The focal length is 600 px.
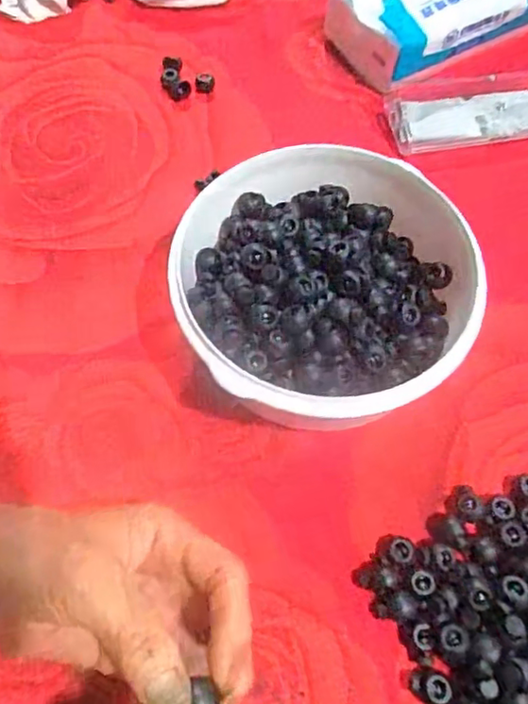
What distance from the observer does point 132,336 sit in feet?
1.234

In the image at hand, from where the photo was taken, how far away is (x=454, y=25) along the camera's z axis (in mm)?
430

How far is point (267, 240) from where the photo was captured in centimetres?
33.4

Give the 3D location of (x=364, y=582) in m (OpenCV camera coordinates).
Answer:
(0.051, 0.118, 0.319)

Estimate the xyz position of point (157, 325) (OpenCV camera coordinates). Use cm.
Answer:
(-6.7, -1.7, 37.9)

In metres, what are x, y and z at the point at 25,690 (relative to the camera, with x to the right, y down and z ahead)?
(-0.113, 0.160, 0.296)

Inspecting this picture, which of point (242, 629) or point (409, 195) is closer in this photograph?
point (242, 629)

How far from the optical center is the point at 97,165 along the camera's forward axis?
0.430m

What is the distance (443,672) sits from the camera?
0.986 feet

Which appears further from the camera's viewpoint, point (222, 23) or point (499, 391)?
point (222, 23)

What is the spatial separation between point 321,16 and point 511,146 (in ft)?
0.665

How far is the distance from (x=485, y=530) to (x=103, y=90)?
412 mm

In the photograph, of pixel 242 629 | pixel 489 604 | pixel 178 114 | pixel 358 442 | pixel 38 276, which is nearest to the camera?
pixel 242 629

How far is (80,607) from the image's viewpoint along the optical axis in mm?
227

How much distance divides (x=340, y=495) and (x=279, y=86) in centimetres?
32.1

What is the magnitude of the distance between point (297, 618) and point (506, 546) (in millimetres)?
113

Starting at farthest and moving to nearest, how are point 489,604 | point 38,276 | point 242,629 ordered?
point 38,276 → point 489,604 → point 242,629

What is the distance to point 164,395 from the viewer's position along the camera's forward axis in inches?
14.31

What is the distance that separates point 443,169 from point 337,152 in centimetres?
12.6

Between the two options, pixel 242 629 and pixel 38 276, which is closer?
pixel 242 629

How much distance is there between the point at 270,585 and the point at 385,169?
0.786ft

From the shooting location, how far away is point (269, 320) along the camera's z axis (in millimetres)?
314

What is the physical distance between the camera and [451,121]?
0.439 meters
